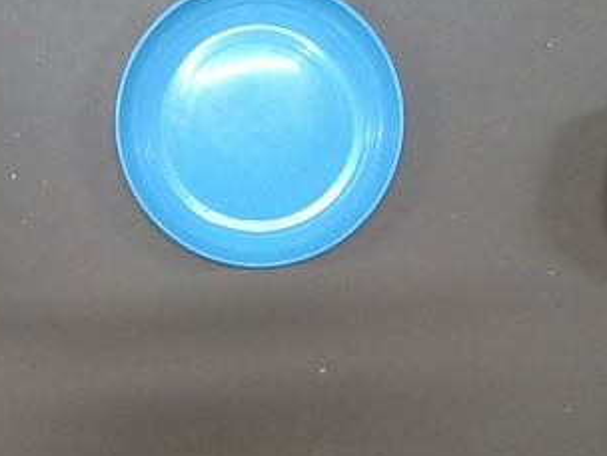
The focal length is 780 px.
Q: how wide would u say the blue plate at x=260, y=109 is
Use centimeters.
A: 20 cm
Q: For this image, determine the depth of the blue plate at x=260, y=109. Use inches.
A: 22 in
